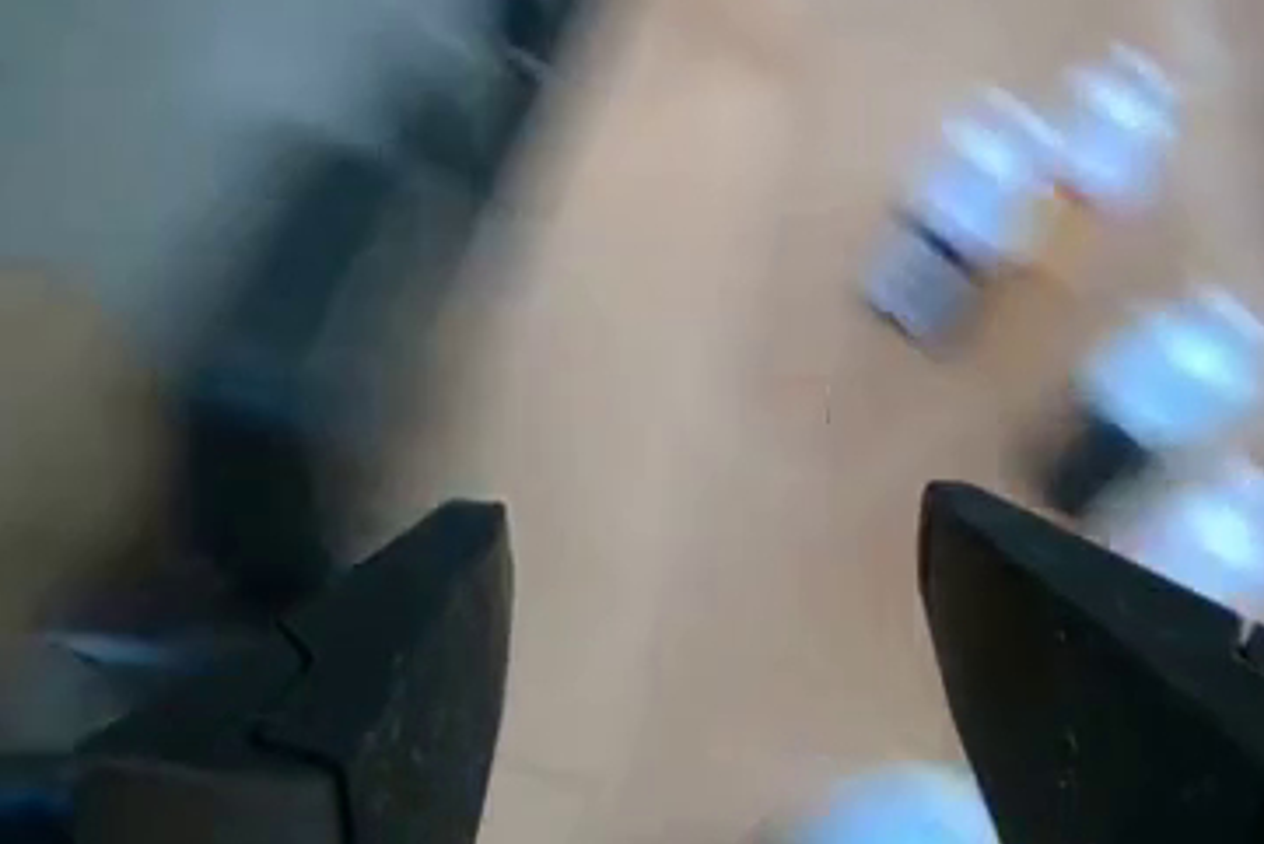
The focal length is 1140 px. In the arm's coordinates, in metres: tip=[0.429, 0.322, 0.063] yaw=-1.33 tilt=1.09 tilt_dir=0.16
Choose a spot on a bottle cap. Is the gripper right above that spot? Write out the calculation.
Bottle cap: pixel (1178, 376)
Going straight down, the gripper lands at: (622, 759)
Error right in the image ≈ 0.080 m
Error up in the image ≈ 0.047 m
Image right, in the arm's axes = (cos(yaw), sin(yaw)) = (cos(-1.33), sin(-1.33)) = (0.238, -0.971)
Image up, in the arm's axes = (-sin(yaw), cos(yaw)) = (0.971, 0.238)
Move = error right × image right + error up × image up = 0.080 × (0.238, -0.971) + 0.047 × (0.971, 0.238) = (0.065, -0.066) m
New position = tip + move = (0.429, 0.322) + (0.065, -0.066) = (0.494, 0.256) m
Distance to move = √(0.065² + (-0.066)²) = 0.093 m
Lined up (within 0.02 m)? 0.093 ≥ 0.02, so no
